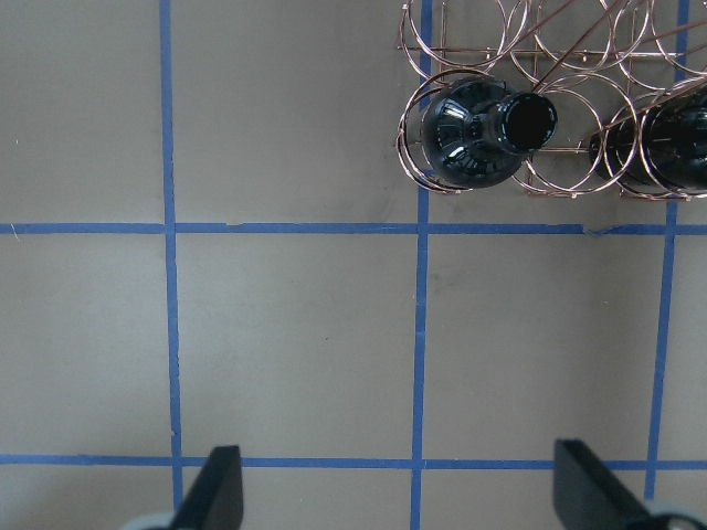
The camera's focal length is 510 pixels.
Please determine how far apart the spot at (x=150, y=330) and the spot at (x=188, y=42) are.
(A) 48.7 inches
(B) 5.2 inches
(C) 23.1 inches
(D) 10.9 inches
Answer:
D
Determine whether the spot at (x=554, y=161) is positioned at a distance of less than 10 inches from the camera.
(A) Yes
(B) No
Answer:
B
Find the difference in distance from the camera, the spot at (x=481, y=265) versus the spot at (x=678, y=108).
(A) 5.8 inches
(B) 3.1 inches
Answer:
A
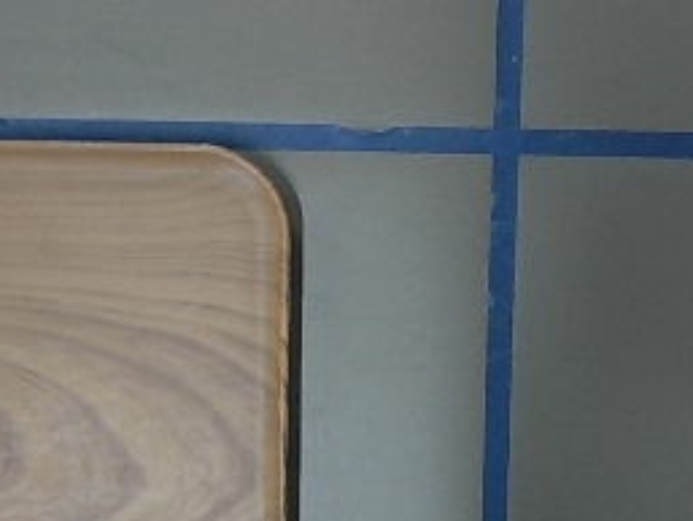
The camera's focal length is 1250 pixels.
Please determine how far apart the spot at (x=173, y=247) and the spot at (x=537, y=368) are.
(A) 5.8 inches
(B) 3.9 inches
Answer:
A
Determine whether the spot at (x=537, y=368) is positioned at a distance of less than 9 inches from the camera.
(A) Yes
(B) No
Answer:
B
